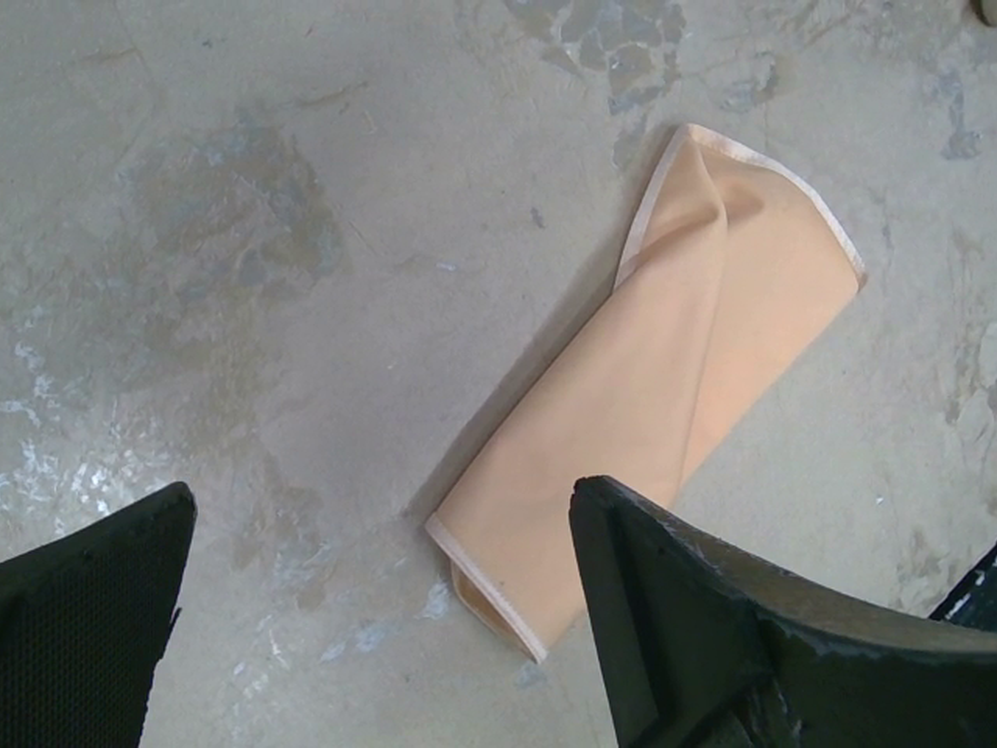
<question>Is the soft peach-orange cloth napkin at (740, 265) on the left or right of the gripper as seen in the photo?</question>
<answer>From what I can see, right.</answer>
<question>Forward distance along the gripper's axis, fingertips to the soft peach-orange cloth napkin (centimetres)?</question>
<answer>The soft peach-orange cloth napkin: 18 centimeters.</answer>
